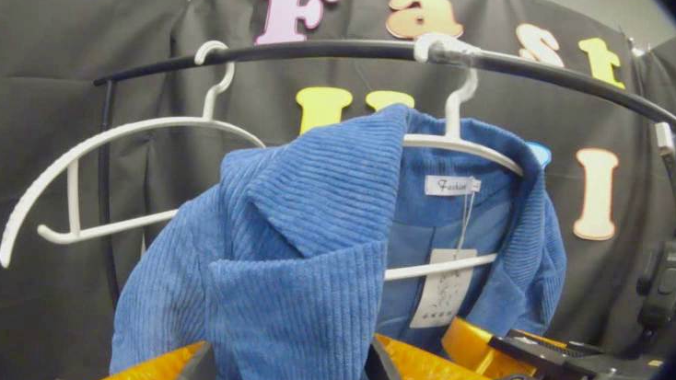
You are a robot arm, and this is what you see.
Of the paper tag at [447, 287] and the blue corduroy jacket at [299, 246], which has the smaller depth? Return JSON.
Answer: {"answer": "blue corduroy jacket"}
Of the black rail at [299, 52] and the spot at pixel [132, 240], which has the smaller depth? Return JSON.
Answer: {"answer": "black rail at [299, 52]"}
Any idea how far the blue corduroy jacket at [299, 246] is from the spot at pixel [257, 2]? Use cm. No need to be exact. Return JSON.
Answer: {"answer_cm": 110}
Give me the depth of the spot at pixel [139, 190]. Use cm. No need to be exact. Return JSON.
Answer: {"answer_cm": 80}
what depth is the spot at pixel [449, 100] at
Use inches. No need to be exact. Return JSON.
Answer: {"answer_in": 8}
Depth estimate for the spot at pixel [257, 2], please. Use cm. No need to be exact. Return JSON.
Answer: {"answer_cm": 83}
